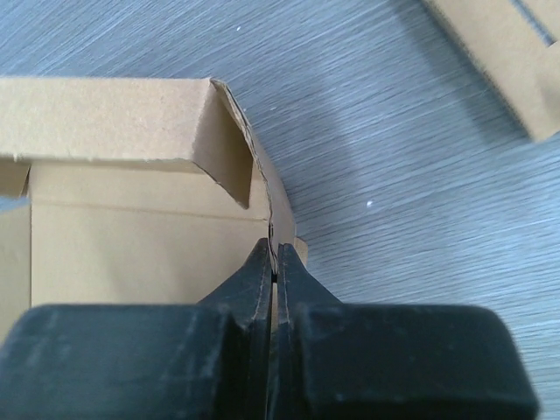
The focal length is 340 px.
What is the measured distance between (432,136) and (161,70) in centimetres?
20.4

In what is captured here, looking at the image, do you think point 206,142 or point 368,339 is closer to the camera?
point 368,339

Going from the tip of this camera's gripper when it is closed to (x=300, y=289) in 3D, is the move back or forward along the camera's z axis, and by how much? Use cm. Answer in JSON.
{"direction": "back", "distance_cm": 5.7}

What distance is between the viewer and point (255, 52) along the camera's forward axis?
0.776ft

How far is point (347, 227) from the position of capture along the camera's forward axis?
0.713 feet

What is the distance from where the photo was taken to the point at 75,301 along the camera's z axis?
0.871ft

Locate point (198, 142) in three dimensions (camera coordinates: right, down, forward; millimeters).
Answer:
(-31, -25, 127)

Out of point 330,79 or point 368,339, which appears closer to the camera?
point 368,339

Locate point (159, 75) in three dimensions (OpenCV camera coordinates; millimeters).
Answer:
(-95, -105, 266)

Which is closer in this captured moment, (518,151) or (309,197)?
(518,151)

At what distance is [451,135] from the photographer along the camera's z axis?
0.194 metres

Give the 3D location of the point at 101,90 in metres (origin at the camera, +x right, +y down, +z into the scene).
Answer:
(-0.072, -0.047, 0.135)

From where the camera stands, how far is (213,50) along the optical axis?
0.248 metres

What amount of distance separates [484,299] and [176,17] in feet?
0.935

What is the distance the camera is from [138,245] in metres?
0.254

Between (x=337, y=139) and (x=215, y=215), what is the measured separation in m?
0.097

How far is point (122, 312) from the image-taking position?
0.112ft

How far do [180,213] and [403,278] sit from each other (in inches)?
6.16

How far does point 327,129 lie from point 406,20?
0.255 feet

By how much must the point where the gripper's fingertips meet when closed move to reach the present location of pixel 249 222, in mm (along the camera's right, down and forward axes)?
(-19, -9, 84)

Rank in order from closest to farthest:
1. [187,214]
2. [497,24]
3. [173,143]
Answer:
[173,143], [497,24], [187,214]

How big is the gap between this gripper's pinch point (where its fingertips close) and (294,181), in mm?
88

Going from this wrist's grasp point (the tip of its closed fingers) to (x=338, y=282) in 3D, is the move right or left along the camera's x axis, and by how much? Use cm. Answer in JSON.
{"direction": "right", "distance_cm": 3.9}

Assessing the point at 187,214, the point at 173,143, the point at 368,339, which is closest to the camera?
the point at 368,339

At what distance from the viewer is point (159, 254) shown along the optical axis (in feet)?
0.821

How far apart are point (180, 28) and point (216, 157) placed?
0.167 metres

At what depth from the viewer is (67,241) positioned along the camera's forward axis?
0.871ft
